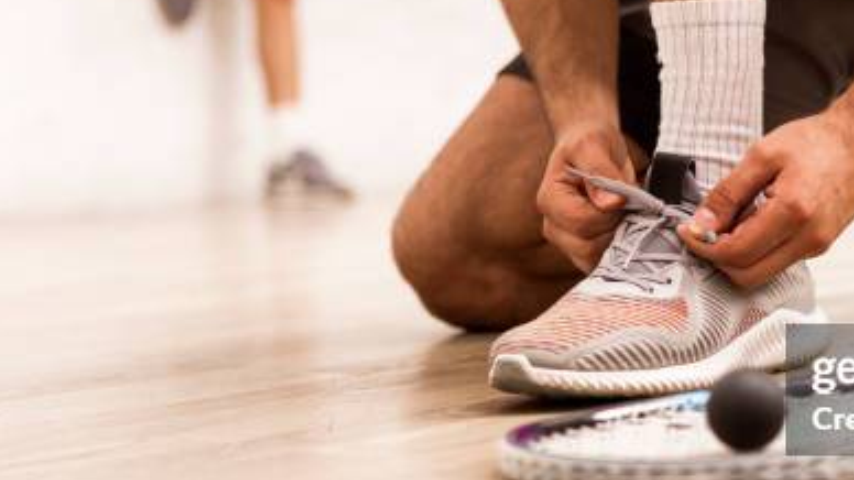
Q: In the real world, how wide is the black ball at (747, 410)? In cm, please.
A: Approximately 3.9cm
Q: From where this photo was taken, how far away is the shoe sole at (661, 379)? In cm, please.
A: Approximately 163.5cm
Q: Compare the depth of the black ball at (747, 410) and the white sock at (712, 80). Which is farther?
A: The white sock
